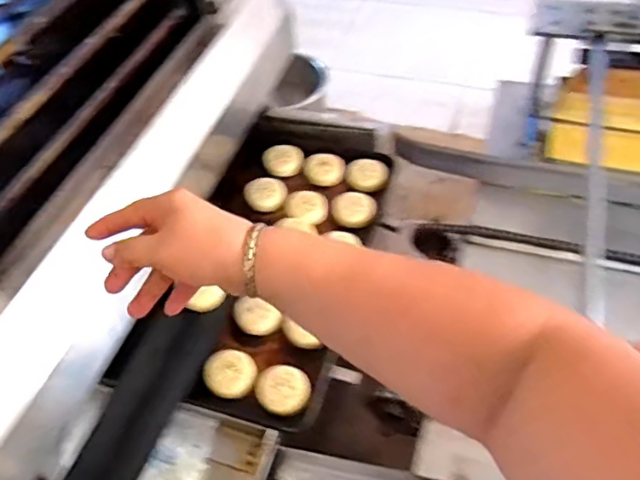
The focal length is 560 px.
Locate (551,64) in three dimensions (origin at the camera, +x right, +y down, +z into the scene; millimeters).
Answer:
(493, -373, 1184)

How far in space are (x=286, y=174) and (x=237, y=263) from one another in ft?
2.47

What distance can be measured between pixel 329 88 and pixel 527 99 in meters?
1.55

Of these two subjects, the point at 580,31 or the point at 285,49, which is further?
the point at 285,49

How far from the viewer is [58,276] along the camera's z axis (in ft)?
2.27

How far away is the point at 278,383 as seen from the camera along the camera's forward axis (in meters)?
0.86

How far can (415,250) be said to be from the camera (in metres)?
1.08

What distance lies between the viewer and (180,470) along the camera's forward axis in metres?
0.82

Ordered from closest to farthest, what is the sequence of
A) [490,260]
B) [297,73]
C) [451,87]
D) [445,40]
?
[490,260] < [297,73] < [451,87] < [445,40]

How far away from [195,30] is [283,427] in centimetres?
70.9

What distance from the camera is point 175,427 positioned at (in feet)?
2.78

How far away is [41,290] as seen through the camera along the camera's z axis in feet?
2.22

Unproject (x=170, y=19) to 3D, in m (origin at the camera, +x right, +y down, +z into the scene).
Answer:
(-0.262, -0.386, 0.978)

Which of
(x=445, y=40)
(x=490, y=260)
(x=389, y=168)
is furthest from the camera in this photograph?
(x=445, y=40)

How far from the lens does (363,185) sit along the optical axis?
1119 mm

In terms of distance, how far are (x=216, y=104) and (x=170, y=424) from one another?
20.36 inches

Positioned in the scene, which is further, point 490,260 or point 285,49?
point 285,49

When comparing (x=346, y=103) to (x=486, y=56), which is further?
(x=346, y=103)

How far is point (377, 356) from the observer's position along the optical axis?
0.40 meters

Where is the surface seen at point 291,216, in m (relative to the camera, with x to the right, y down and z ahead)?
(-0.056, -0.045, 1.089)

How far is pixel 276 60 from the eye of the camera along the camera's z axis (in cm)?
115.2

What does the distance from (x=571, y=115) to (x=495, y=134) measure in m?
0.20

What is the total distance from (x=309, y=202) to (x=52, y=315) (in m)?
0.54
